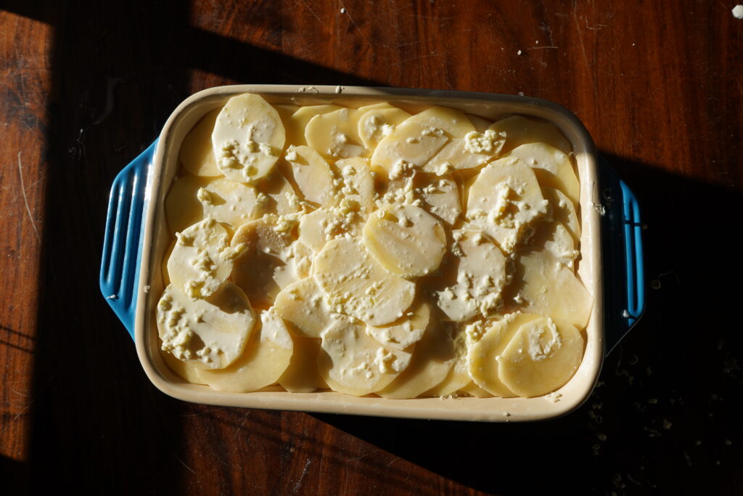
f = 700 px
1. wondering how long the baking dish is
37.3 centimeters.
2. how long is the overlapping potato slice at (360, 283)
7.0 centimeters.
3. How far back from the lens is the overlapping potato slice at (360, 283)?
47.2 centimeters.
